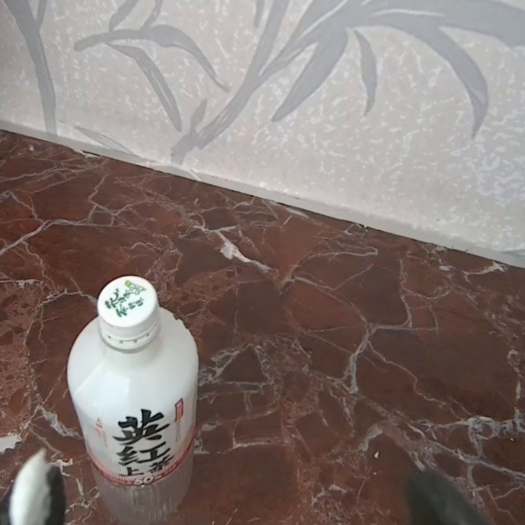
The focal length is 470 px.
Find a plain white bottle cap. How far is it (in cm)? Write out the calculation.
Pixel: (126, 305)
Edge pixels: (98, 312), (157, 312)
Size in the image = 157 - 98 = 59 px
True size ≈ 2.9 cm
Depth = focal length × true size / size in the image = 470 × 2.9 / 59 = 23.1 cm
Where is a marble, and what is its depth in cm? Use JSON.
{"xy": [387, 354], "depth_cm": 49.7}
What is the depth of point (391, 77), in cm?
54.1
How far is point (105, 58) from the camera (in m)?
0.627
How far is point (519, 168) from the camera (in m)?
0.566
